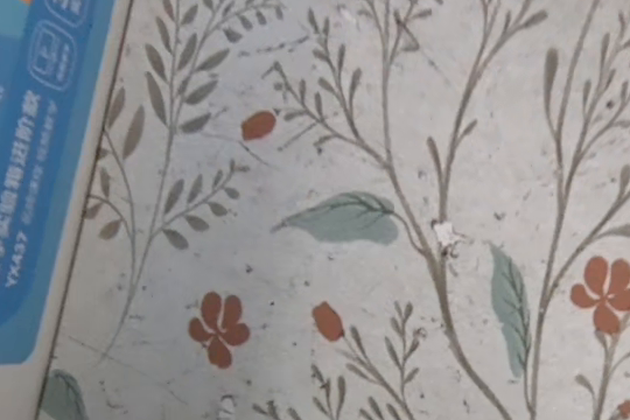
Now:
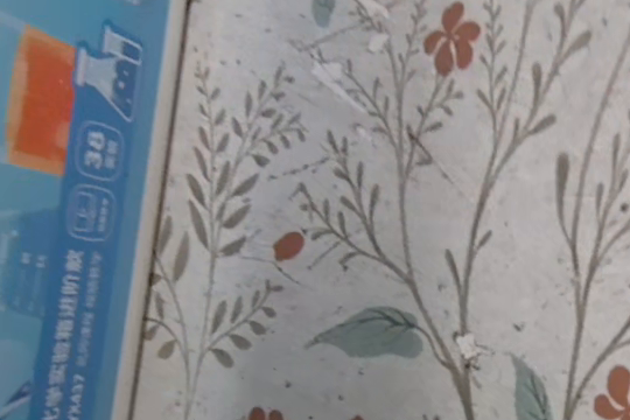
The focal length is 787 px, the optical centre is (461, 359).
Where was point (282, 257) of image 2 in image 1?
[251, 136]
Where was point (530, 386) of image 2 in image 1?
[507, 275]
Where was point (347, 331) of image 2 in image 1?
[317, 216]
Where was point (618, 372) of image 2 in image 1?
[596, 262]
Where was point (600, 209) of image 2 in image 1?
[586, 105]
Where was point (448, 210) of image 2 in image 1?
[433, 98]
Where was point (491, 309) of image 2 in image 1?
[472, 198]
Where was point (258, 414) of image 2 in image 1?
[213, 300]
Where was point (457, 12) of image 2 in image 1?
out of view
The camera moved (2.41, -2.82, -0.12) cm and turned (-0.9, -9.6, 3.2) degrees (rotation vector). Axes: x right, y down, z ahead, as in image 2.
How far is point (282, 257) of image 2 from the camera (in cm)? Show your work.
Same point in image 1: (251, 136)
Lens distortion: small, but non-square pixels can throw off triangulation
Depth ≈ 20.2 cm
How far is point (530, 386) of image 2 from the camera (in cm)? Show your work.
Same point in image 1: (507, 275)
Lens distortion: small
Without the rotation = (507, 275) rotated by (0.9, 9.6, -3.2) degrees = (637, 254)
Parallax in y = 254 - 386 = -132 px
Pixels from centre = 254 - 359 = -105 px
Depth = (focal length * move down - pixels from centre * move ahead) / parallax = (787 * (-2.82) - (-105) * (-0.12)) / (-132) = (-2219.34 - 12.6) / (-132) = -2231.94 / (-132) = 16.9 cm
